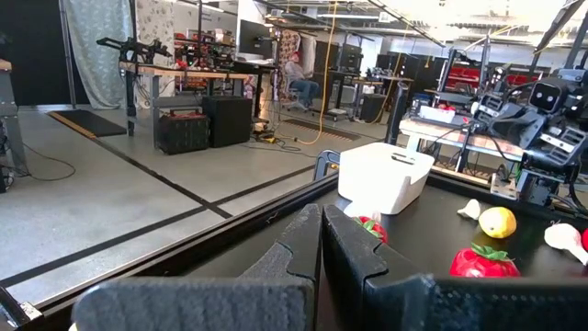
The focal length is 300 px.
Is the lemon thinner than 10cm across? Yep
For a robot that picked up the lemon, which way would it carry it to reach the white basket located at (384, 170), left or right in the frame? Left
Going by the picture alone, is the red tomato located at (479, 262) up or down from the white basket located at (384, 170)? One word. Down
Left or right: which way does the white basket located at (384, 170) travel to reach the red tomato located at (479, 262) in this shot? Right
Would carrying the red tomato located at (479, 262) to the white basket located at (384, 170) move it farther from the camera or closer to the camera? Farther
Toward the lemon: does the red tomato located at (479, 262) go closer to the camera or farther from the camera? Farther
